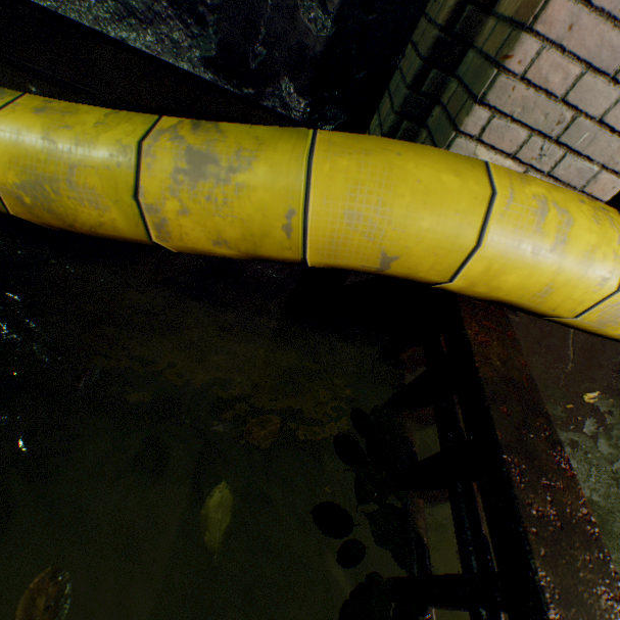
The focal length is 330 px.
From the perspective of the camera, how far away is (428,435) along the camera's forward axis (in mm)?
1512

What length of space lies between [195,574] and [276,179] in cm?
123

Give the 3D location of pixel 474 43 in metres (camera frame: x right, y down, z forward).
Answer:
(0.57, -0.93, 1.14)

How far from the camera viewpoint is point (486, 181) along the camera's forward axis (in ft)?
3.04

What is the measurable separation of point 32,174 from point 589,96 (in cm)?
167

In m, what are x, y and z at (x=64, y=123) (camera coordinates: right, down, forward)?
(-0.71, -0.54, 0.95)

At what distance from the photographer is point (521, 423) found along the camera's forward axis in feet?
2.97

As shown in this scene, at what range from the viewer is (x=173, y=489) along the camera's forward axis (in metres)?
1.15

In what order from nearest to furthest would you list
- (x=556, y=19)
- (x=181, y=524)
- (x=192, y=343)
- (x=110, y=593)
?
(x=556, y=19)
(x=110, y=593)
(x=181, y=524)
(x=192, y=343)

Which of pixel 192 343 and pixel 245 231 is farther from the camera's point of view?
pixel 192 343

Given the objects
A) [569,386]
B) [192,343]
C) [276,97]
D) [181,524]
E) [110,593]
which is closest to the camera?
[110,593]

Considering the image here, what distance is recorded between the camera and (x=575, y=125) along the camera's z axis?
3.44ft

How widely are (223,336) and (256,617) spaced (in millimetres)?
961

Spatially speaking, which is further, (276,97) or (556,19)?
(276,97)

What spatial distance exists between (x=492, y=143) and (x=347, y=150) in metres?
0.56

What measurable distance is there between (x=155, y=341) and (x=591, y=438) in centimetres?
239

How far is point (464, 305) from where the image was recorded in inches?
46.0

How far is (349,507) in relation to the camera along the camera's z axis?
4.35 ft

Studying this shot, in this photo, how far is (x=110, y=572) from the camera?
969mm

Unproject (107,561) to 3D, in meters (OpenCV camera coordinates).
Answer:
(-0.61, 0.75, 0.98)

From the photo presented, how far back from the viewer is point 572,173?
1.16m

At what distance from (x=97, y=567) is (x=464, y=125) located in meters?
1.78

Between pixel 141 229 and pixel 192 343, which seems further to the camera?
pixel 192 343
